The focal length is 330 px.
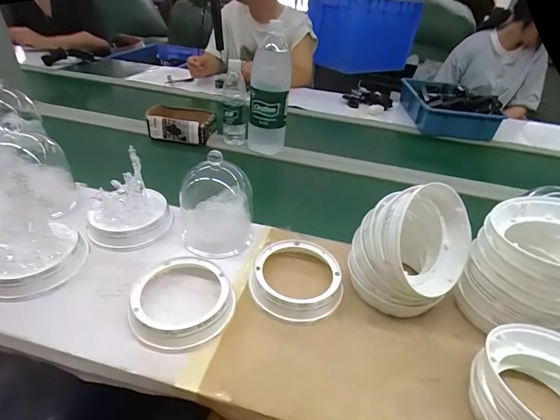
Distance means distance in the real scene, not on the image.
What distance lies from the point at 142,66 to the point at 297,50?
746 mm

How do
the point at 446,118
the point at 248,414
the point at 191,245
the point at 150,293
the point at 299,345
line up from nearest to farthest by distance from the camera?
the point at 248,414 → the point at 299,345 → the point at 150,293 → the point at 191,245 → the point at 446,118

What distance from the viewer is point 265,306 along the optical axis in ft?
1.65

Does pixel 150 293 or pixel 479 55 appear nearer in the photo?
pixel 150 293

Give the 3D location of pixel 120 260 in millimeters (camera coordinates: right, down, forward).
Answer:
(-269, 85, 563)

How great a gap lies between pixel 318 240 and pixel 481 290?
0.27 meters

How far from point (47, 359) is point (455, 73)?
1605 millimetres

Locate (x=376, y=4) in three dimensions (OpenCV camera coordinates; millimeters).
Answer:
(453, -963, 1564)

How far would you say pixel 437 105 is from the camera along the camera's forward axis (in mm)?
1101

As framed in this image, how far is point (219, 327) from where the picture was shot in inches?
18.22

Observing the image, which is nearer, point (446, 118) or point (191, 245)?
point (191, 245)

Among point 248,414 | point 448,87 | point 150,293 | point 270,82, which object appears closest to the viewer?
point 248,414

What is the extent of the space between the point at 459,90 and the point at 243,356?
48.25 inches

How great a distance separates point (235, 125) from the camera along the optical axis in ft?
2.94

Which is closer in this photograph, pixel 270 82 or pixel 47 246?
pixel 47 246

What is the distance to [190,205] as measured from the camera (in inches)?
23.04

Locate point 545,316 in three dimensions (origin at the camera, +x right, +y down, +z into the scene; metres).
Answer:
(0.355, 0.141, 0.446)

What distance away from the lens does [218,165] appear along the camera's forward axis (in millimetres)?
549

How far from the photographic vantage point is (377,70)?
177.6cm

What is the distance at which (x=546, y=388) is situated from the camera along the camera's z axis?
44.3 centimetres

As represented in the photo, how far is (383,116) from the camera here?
1.22 metres

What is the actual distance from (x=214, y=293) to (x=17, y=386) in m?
0.53

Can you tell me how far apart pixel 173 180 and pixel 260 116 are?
1.198ft
